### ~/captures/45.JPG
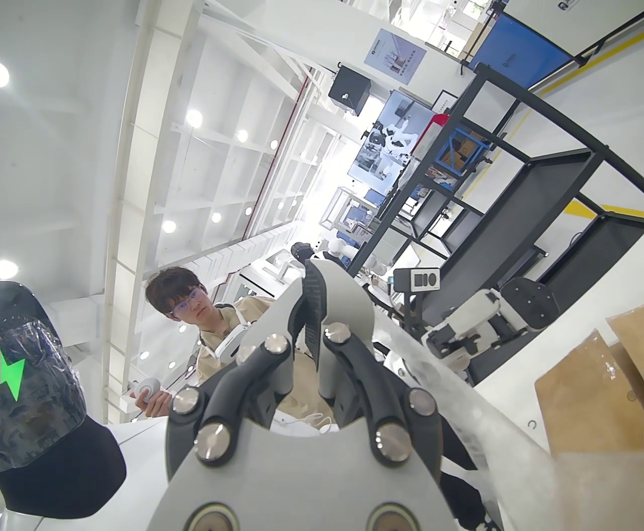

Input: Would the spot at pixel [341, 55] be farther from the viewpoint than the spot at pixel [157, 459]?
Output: Yes.
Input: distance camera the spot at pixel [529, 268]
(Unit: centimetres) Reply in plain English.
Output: It's about 152.6 cm away.
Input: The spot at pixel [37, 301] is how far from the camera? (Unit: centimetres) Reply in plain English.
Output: It's roughly 31.9 cm from the lens.
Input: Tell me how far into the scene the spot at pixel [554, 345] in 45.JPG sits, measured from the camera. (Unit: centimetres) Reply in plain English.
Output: 49.5 cm, roughly.
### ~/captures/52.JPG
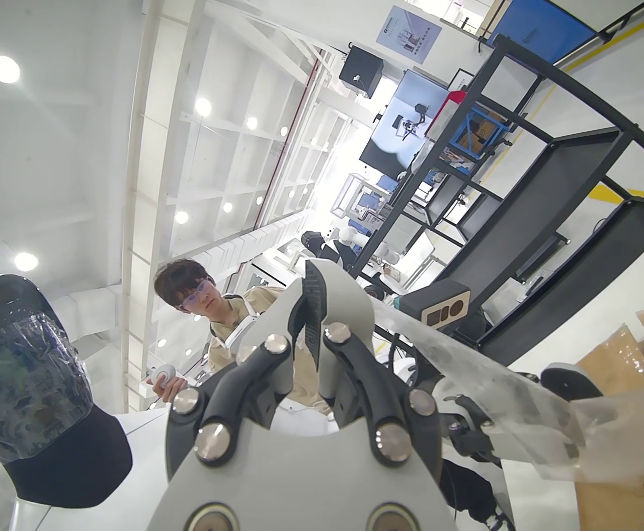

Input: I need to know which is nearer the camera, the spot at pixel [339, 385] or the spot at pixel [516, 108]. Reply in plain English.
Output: The spot at pixel [339, 385] is nearer.
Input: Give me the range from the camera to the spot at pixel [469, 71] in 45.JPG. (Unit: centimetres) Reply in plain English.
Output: 300.5 cm, roughly.
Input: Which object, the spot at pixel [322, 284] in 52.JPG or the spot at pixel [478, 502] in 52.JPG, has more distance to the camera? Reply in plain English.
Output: The spot at pixel [478, 502] in 52.JPG is further.
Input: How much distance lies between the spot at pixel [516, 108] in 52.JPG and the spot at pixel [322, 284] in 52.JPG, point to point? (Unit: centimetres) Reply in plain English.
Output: It comes to 454.5 cm.
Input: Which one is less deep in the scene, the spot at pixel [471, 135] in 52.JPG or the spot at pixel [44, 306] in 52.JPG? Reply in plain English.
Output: I'd say the spot at pixel [44, 306] in 52.JPG.
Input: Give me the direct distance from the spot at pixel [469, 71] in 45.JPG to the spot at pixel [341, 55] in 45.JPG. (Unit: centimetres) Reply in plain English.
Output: It's about 178.1 cm.
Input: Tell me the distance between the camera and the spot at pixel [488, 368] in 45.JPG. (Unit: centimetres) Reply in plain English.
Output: About 93.9 cm.
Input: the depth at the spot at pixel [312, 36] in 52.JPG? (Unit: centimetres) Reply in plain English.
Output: The depth is 319.5 cm.
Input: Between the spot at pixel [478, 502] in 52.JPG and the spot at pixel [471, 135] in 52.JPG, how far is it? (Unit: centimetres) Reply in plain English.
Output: Around 386.6 cm.
